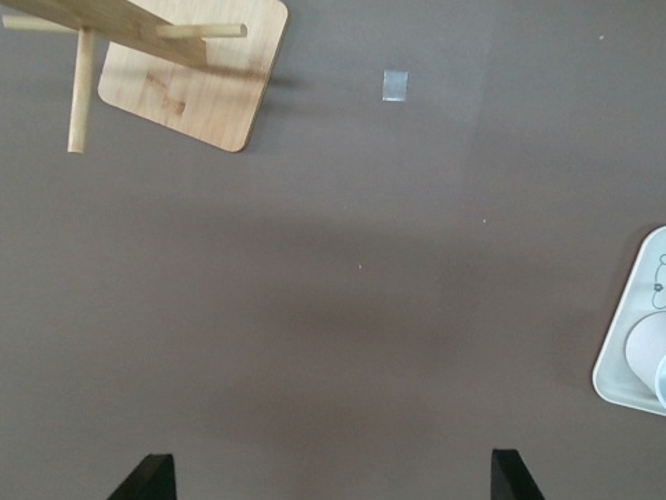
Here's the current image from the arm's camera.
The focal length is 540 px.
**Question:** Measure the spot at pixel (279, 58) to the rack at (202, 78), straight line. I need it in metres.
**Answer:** roughly 0.08 metres

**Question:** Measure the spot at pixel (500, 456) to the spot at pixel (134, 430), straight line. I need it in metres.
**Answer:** roughly 0.63 metres

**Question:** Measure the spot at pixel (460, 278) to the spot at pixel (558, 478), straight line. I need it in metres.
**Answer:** roughly 0.29 metres

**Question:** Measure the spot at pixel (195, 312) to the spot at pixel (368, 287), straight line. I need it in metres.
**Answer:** roughly 0.20 metres

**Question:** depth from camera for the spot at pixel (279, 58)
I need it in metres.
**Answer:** roughly 0.56 metres

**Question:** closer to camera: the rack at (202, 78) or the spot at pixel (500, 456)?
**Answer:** the spot at pixel (500, 456)

